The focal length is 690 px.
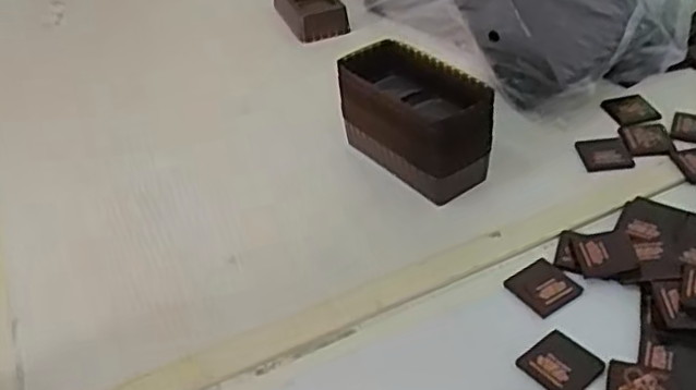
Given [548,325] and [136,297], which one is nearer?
[548,325]

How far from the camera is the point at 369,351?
39.3cm

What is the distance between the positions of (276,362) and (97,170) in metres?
0.278

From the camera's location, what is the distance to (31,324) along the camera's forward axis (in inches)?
17.26

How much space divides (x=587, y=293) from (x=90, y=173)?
400 millimetres

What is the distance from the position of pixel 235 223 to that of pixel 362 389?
164 mm

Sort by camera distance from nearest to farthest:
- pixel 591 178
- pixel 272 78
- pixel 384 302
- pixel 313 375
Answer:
pixel 313 375 → pixel 384 302 → pixel 591 178 → pixel 272 78

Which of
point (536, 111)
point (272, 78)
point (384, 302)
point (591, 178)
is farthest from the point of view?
point (272, 78)

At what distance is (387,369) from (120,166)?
0.315 metres

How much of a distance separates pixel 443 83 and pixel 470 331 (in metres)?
0.185

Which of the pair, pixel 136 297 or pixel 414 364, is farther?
pixel 136 297

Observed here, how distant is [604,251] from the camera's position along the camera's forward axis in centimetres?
42.3

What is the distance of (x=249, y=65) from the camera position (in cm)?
76.3

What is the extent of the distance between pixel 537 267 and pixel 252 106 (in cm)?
41.5

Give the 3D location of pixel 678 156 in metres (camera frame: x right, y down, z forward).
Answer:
(0.240, -0.028, 0.501)

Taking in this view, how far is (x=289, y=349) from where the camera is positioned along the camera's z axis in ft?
1.303

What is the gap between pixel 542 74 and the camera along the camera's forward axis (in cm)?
53.2

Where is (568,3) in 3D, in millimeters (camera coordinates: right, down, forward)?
(177, -153, 551)

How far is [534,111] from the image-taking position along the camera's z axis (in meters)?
0.554

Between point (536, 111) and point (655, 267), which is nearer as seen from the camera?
point (655, 267)

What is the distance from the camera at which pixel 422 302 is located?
415 mm

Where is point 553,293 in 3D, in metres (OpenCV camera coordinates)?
(0.123, 0.059, 0.411)

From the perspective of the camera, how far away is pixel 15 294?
0.457 meters
